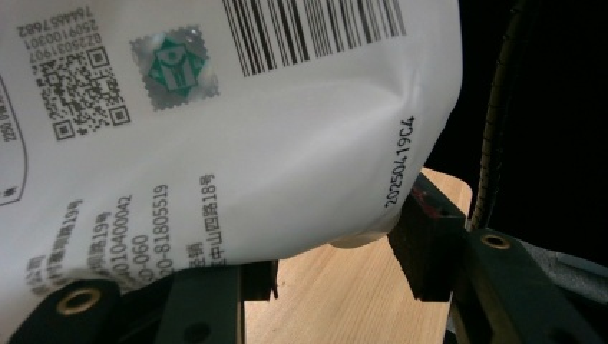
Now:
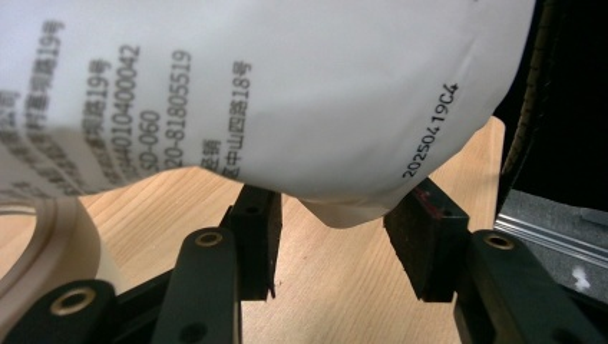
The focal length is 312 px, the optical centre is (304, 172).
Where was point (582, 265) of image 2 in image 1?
hidden
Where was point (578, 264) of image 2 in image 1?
hidden
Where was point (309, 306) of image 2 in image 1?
out of view
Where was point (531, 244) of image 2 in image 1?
hidden
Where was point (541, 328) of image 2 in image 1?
on the gripper
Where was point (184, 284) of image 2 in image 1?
on the gripper
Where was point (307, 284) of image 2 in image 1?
out of view
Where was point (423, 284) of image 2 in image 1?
on the gripper
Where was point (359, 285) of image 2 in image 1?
out of view
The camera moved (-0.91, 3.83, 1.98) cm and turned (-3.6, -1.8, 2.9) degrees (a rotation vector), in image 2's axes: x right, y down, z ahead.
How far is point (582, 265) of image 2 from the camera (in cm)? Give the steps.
In image 1: hidden, so can't triangulate
Depth ≈ 95.7 cm
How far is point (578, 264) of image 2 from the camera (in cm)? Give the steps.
In image 1: hidden, so can't triangulate
Depth ≈ 96.0 cm
